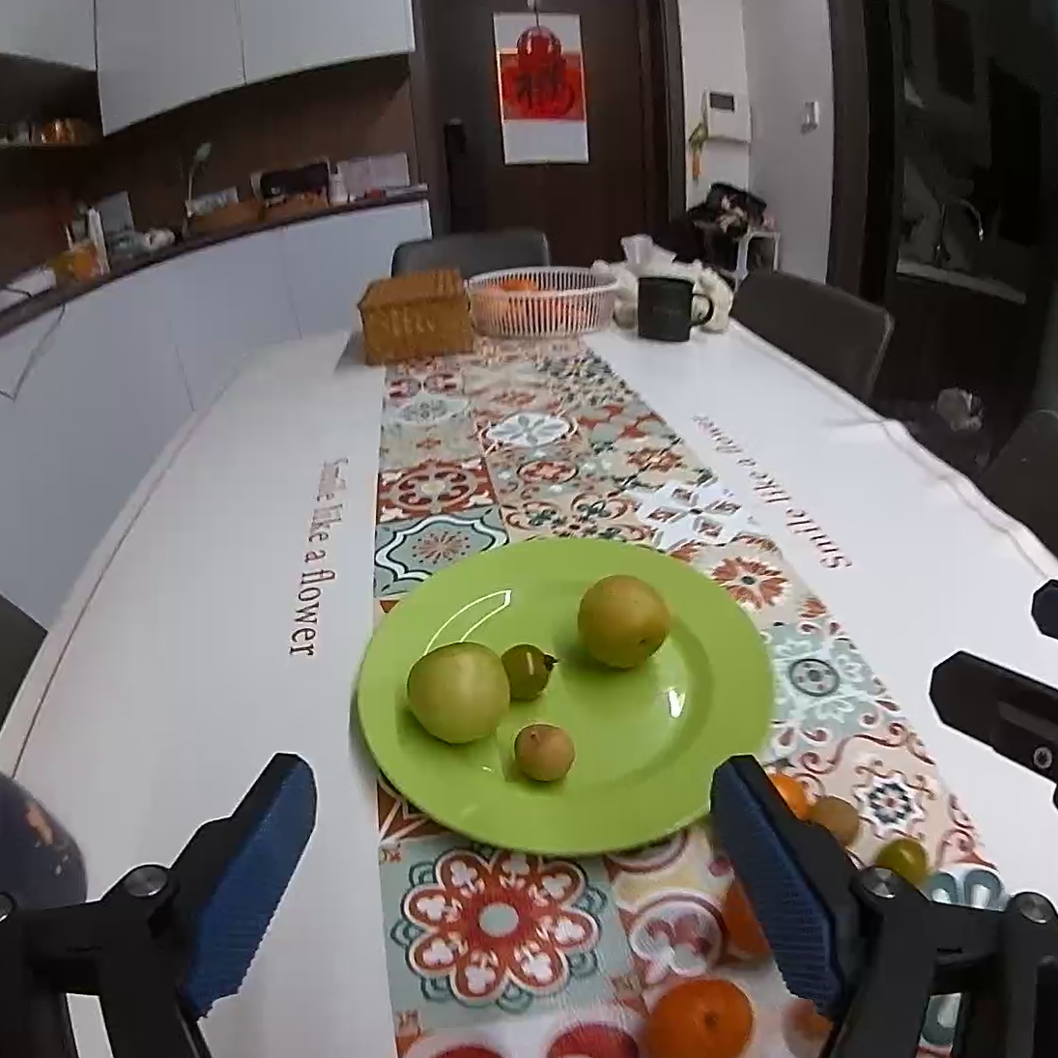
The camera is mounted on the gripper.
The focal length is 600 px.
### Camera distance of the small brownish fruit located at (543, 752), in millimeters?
257 mm

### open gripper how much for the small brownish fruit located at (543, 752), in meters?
0.027 m

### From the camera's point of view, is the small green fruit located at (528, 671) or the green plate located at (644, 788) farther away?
the small green fruit

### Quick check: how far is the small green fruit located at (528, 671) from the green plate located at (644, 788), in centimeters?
8.3 cm

